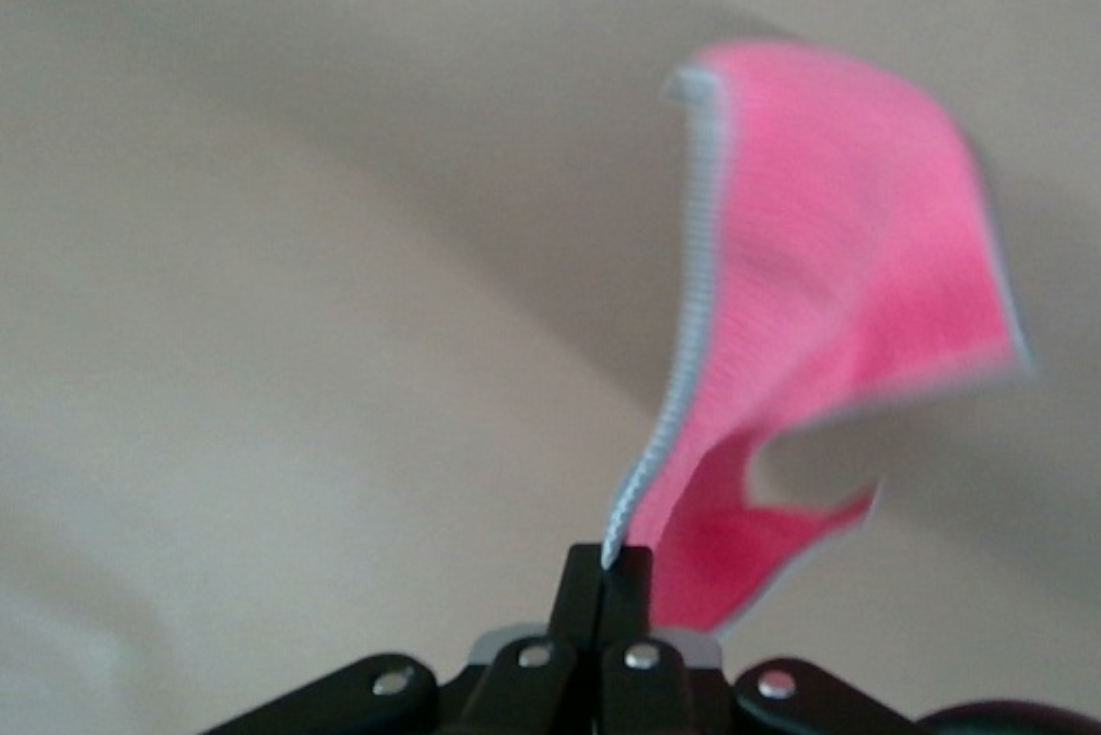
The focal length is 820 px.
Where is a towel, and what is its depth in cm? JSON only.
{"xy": [805, 333], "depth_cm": 27.3}
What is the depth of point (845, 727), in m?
0.100
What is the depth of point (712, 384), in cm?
20.3
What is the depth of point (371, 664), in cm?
11.1
